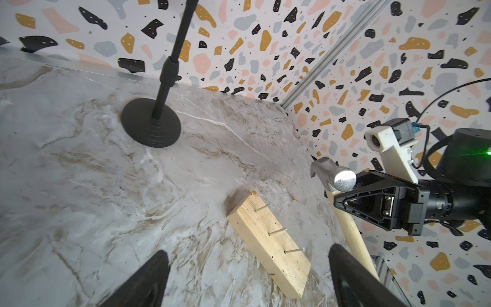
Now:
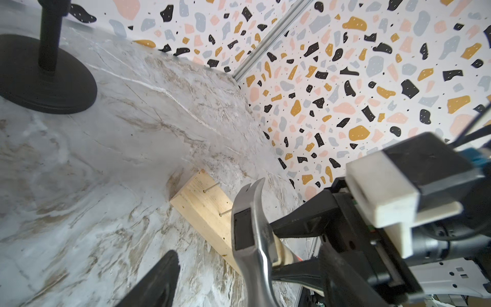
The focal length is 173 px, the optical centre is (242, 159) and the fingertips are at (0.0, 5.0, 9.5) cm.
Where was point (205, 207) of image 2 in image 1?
[256, 226]
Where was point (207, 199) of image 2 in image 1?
[258, 218]
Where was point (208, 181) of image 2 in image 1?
[258, 201]
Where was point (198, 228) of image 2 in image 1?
[249, 244]
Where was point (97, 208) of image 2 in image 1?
[178, 216]
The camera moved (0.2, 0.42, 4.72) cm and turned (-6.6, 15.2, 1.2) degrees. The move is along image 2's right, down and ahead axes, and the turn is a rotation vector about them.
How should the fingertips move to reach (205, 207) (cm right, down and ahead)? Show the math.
Same point in image 1: (256, 226)
Lens distortion: small
With the camera's turn undone = (256, 226) rotated by (6.6, -15.2, -1.2) degrees = (211, 205)
Parallax in x = 211 - 205 = 6 px, too small to triangulate
Depth by eye ~ 30.7 cm
Right of the camera ~ -6.6 cm
Down from the camera ~ 8.0 cm
Offset = (right, down, depth) - fingertips = (-6.6, 8.0, 30.7) - (0.0, 5.0, 9.5) = (-6.6, 3.0, 21.2) cm
Between the fingers? no
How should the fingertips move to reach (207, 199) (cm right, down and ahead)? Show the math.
Same point in image 1: (258, 218)
Lens distortion: small
With the camera's turn undone = (258, 218) rotated by (6.6, -15.2, -1.2) degrees = (213, 197)
Parallax in x = 213 - 207 = 6 px, too small to triangulate
Depth by eye ~ 31.9 cm
Right of the camera ~ -6.4 cm
Down from the camera ~ 6.8 cm
Offset = (right, down, depth) - fingertips = (-6.4, 6.8, 31.9) - (0.0, 5.0, 9.5) = (-6.4, 1.8, 22.4) cm
Between the fingers? no
